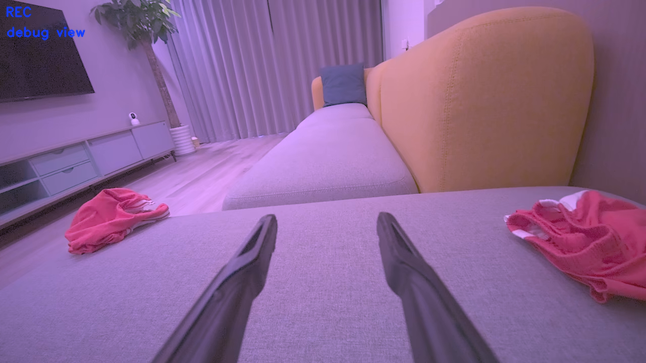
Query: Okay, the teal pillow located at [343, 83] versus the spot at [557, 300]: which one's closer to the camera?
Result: The spot at [557, 300] is closest.
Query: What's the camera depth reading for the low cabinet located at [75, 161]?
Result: 1.88 meters or so.
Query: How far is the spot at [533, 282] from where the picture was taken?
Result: I'd say 0.24 meters.
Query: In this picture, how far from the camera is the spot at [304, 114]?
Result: 3.66 meters or so.
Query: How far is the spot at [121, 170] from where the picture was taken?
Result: It's roughly 2.29 meters from the lens.
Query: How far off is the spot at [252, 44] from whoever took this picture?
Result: 3.34 meters.
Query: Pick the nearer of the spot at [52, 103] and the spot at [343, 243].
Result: It's the spot at [343, 243].
